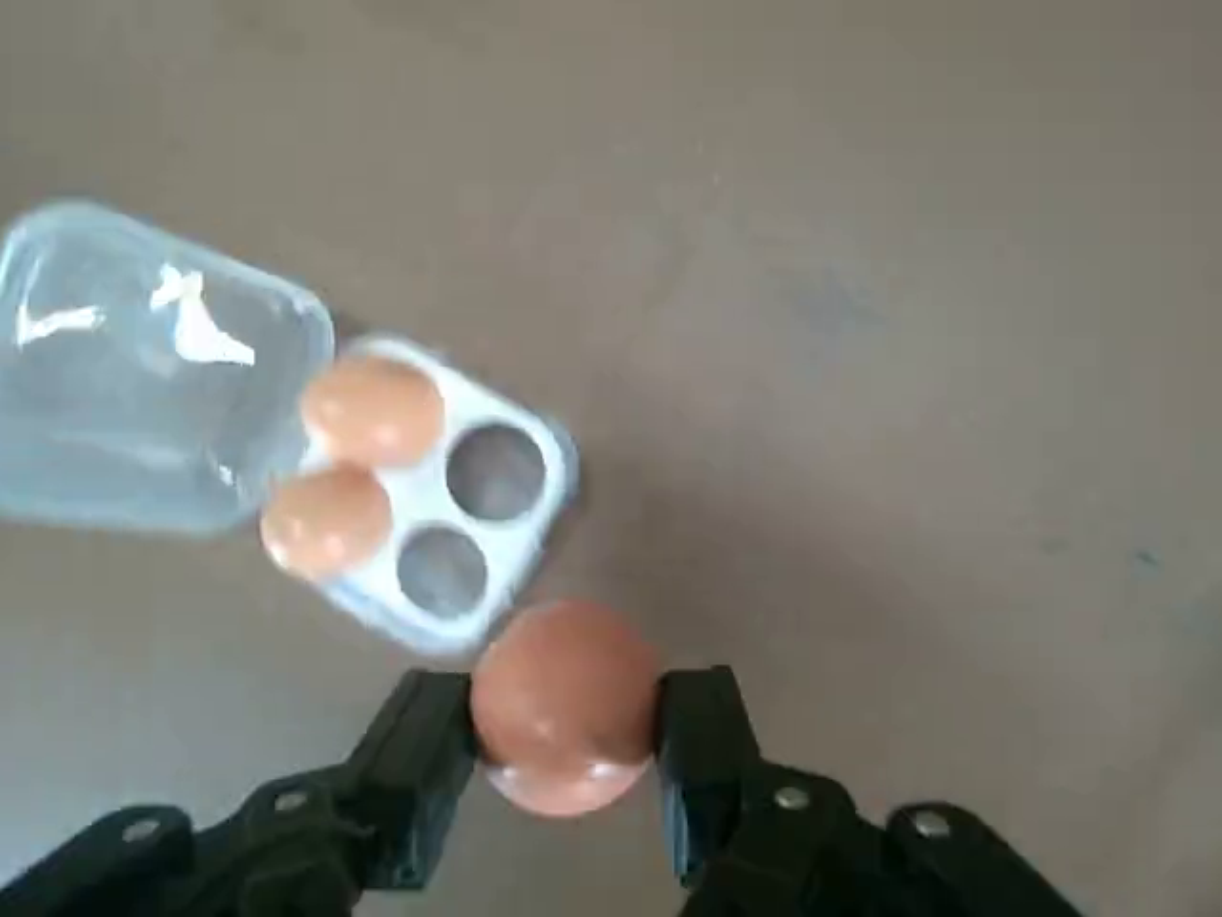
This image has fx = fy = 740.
Order the egg and the small tray by distance to the camera: which is closest? -> the egg
How wide is the egg, for grasping purposes? Measure in cm. -> ~3.1 cm
I need the actual distance from the egg seen at (566,702) to the small tray seen at (526,501), not the on-screen one. Measure in cm. -> ~19.0 cm
